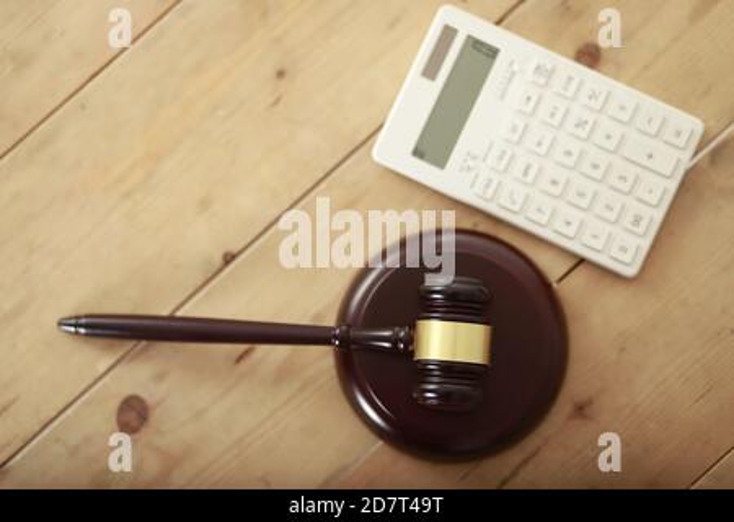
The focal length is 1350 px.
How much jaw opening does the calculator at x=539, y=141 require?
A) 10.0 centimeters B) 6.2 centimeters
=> A) 10.0 centimeters
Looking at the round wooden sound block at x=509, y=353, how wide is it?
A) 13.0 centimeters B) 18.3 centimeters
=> A) 13.0 centimeters
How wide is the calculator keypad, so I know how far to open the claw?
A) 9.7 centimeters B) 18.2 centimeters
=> A) 9.7 centimeters
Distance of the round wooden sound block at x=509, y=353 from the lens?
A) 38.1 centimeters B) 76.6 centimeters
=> B) 76.6 centimeters
